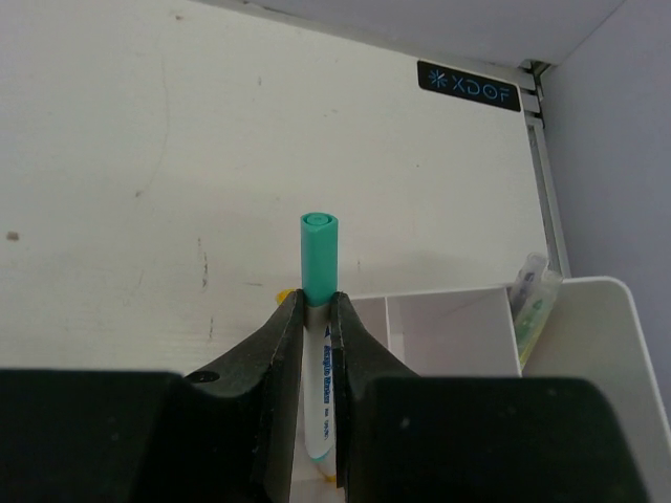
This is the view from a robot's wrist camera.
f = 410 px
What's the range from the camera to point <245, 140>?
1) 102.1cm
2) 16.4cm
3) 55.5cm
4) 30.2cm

4)

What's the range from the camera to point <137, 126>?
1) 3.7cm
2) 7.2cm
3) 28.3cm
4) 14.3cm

3)

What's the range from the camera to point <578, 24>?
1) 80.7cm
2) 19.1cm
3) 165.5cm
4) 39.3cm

4)

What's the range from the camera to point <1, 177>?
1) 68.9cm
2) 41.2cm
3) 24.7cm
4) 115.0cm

3)

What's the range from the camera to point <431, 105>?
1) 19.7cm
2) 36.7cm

2)

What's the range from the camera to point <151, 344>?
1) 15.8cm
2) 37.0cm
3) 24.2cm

3)

